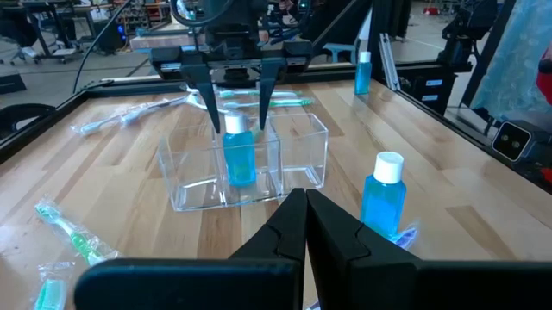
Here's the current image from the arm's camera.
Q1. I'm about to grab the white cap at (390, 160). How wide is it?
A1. approx. 2 cm

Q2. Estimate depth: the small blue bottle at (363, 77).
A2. approx. 72 cm

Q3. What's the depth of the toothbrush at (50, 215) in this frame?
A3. approx. 34 cm

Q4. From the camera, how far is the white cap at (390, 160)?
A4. approx. 25 cm

